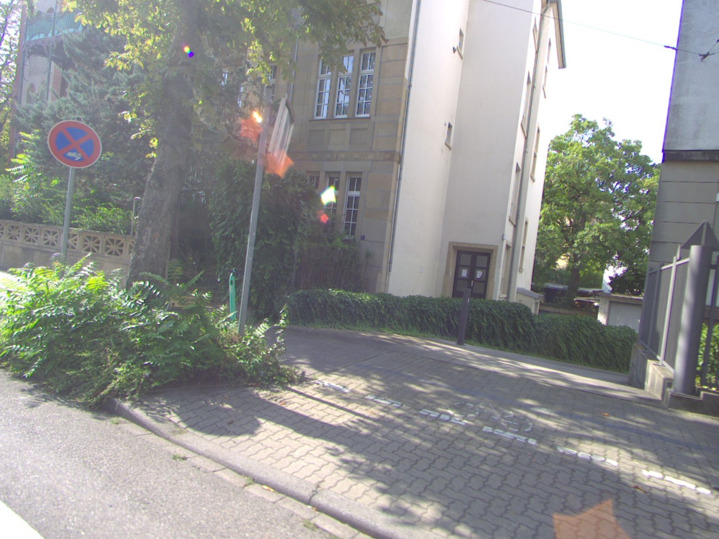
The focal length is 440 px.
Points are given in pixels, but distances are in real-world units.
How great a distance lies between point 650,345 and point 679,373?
380cm

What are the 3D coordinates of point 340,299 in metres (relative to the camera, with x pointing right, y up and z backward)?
(-0.44, -0.68, -10.24)

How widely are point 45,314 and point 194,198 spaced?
9881 millimetres

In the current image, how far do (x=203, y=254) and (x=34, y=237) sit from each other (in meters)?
4.58

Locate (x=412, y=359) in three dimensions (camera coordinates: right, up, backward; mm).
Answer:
(841, -1392, -7056)

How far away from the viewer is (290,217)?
8749 mm

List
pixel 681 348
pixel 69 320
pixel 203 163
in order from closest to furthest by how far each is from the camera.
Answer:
pixel 69 320 < pixel 681 348 < pixel 203 163

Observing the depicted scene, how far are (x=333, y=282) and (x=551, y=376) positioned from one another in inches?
315

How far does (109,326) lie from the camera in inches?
195

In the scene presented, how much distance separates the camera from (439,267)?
19681mm

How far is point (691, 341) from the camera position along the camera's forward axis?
582cm

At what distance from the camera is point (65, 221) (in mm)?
13008

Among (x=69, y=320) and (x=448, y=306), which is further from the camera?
(x=448, y=306)

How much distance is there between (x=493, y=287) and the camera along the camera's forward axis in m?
18.5

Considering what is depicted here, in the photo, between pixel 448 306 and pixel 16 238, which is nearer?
pixel 448 306

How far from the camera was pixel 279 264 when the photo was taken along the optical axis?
8.92 metres

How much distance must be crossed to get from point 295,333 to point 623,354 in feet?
50.9

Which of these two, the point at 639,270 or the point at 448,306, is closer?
the point at 448,306

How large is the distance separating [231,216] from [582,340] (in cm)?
1330

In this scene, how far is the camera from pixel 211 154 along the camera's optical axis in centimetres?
1185

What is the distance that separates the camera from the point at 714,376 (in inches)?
240

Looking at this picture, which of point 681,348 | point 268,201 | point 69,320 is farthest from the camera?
point 268,201

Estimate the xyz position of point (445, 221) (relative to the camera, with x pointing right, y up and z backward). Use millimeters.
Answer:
(3803, 2028, -19647)
